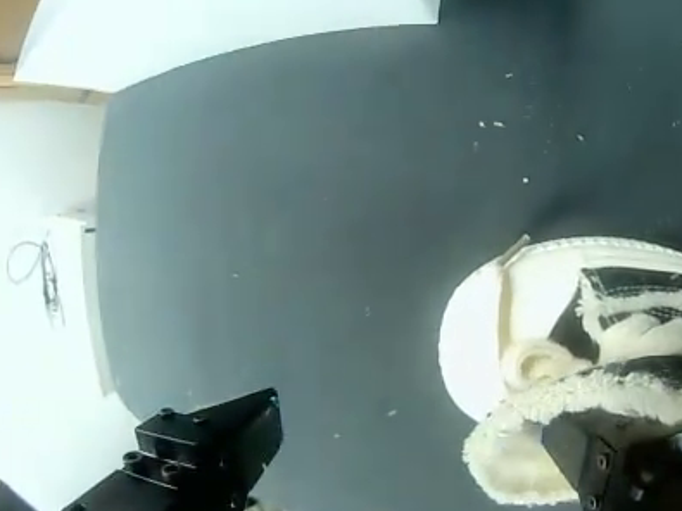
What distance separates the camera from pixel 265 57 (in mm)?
226

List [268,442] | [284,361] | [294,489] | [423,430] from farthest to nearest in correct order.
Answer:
[294,489]
[284,361]
[423,430]
[268,442]

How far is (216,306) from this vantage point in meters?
0.268

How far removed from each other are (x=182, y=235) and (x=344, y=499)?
0.802 ft

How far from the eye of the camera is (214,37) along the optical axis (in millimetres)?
211

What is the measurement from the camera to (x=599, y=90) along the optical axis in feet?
0.440

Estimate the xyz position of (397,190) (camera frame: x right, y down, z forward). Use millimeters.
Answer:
(30, -35, 190)

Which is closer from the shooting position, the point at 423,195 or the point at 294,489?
the point at 423,195

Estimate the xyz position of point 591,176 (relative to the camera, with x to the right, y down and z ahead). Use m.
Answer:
(0.118, -0.040, 0.142)

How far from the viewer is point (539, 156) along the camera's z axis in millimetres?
154

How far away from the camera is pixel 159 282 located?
304mm

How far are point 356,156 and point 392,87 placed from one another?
44 millimetres

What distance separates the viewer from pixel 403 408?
0.203m

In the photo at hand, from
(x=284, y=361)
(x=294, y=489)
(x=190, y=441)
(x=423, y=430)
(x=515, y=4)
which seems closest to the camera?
(x=190, y=441)

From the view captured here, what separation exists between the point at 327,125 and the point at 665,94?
19.2 centimetres

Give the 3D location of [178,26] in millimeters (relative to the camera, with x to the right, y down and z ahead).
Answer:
(-115, -148, 188)

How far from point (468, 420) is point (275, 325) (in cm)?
13.7

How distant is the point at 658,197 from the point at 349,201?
0.167m

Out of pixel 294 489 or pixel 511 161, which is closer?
pixel 511 161

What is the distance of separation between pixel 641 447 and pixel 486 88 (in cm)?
17.2

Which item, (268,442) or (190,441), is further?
(268,442)

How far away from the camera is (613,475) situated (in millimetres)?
53

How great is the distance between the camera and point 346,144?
202mm
